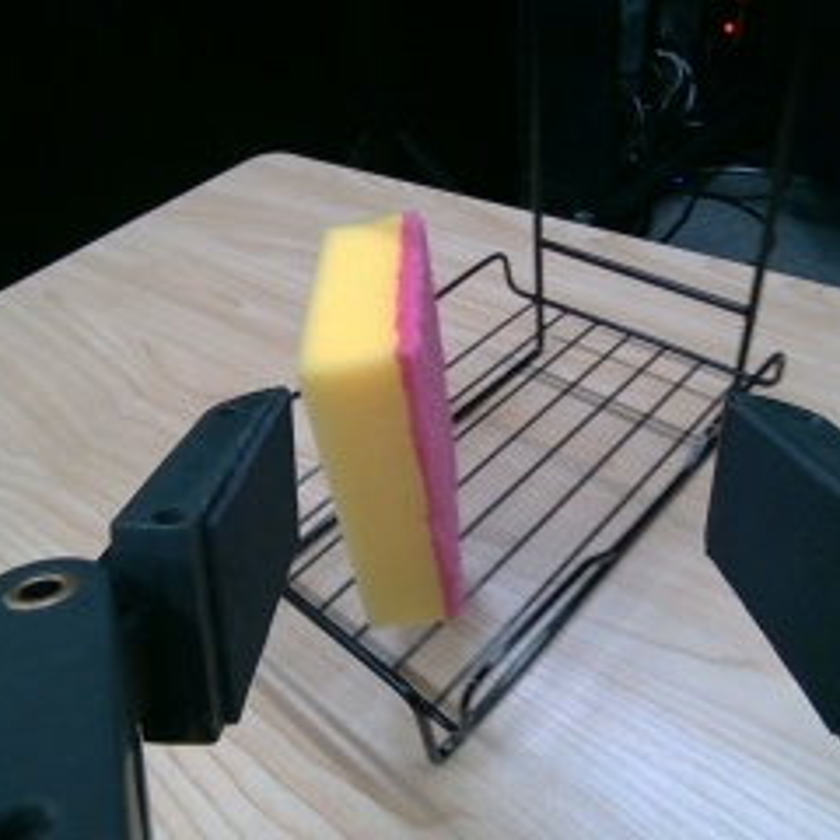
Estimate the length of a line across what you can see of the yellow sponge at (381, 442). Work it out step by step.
Physical size: about 12.4 cm
Edge pixels: (352, 227), (406, 629)
Size in pixels = sqrt((406 - 352)^2 + (629 - 227)^2) = 406 px
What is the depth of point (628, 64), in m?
1.607
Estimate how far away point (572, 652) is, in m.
0.269
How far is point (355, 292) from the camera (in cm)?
19.0
